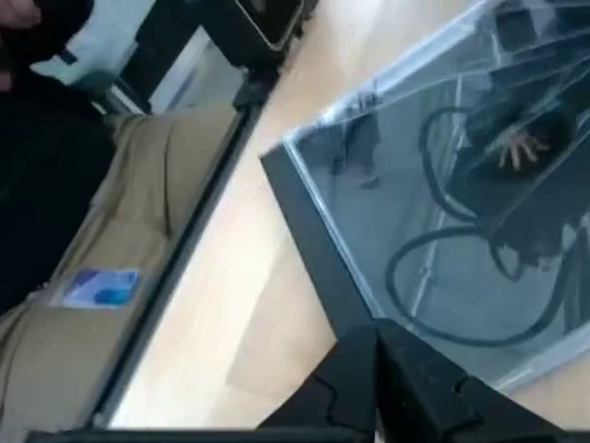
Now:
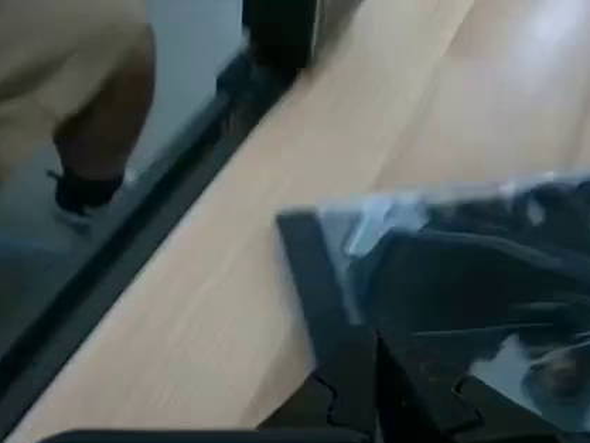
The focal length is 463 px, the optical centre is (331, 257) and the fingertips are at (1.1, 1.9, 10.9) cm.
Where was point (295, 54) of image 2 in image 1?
[272, 61]
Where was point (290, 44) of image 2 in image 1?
[260, 55]
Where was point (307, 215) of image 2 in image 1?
[280, 148]
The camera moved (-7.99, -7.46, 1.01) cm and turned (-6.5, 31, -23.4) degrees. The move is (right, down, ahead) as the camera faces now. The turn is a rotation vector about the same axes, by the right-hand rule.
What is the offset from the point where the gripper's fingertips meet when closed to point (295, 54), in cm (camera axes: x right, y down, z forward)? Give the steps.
In image 1: (272, 61)
Lens distortion: small
Without the rotation = (272, 61) rotated by (6.5, -31, 23.4) degrees = (93, -121)
Shift in x = 93 - 295 = -202 px
Pixels from centre = 93 - 331 = -238 px
Depth = (focal length × move right - pixels from centre × move ahead) / shift = (463 × (-7.99) - (-238) × 1.01) / (-202) = (-3699.37 - (-240.38)) / (-202) = -3458.99 / (-202) = 17.1 cm
Right of the camera = (x - centre x) × depth / focal length = (295 - 331) × 17.1 / 463 = -1.3 cm
Down from the camera = (y - centre y) × depth / focal length = (54 - 257) × 17.1 / 463 = -7.5 cm
Offset = (right, down, depth) - fingertips = (-1.3, -7.5, 17.1) - (1.1, 1.9, 10.9) = (-2.4, -9.4, 6.2) cm
Between the fingers? no
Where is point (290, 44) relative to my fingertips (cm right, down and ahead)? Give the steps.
In image 1: (260, 55)
Lens distortion: small
Without the rotation = (260, 55) rotated by (6.5, -31, 23.4) degrees = (80, -140)
Shift in x = 80 - 290 = -210 px
Pixels from centre = 80 - 331 = -251 px
Depth = (focal length × move right - pixels from centre × move ahead) / shift = (463 × (-7.99) - (-251) × 1.01) / (-210) = (-3699.37 - (-253.51)) / (-210) = -3445.86 / (-210) = 16.4 cm
Right of the camera = (x - centre x) × depth / focal length = (290 - 331) × 16.4 / 463 = -1.5 cm
Down from the camera = (y - centre y) × depth / focal length = (44 - 257) × 16.4 / 463 = -7.5 cm
Offset = (right, down, depth) - fingertips = (-1.5, -7.5, 16.4) - (1.1, 1.9, 10.9) = (-2.6, -9.4, 5.5) cm
Between the fingers? no
